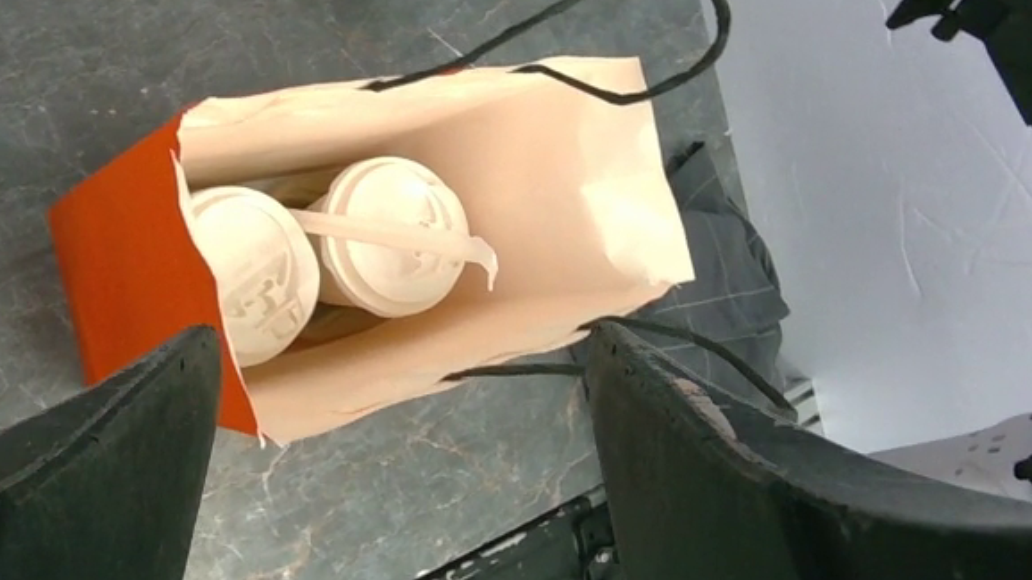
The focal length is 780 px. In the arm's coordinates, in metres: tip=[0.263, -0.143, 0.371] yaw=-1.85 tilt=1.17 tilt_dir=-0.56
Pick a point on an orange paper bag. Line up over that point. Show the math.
Orange paper bag: pixel (541, 152)
Spot straight below the gripper: (62, 380)
Offset right in the picture ≈ 0.187 m
Offset up in the picture ≈ 0.114 m
Picture right, in the arm's axes = (cos(yaw), sin(yaw)) = (cos(-1.85), sin(-1.85)) = (-0.276, -0.961)
Picture up, in the arm's axes = (-sin(yaw), cos(yaw)) = (0.961, -0.276)
Move = offset right × picture right + offset up × picture up = 0.187 × (-0.276, -0.961) + 0.114 × (0.961, -0.276) = (0.058, -0.211) m
Goal = tip + move = (0.263, -0.143) + (0.058, -0.211) = (0.321, -0.354) m
Length of the move = √(0.058² + (-0.211)²) = 0.219 m
Lined up already (within 0.02 m)? 0.219 ≥ 0.02, so no
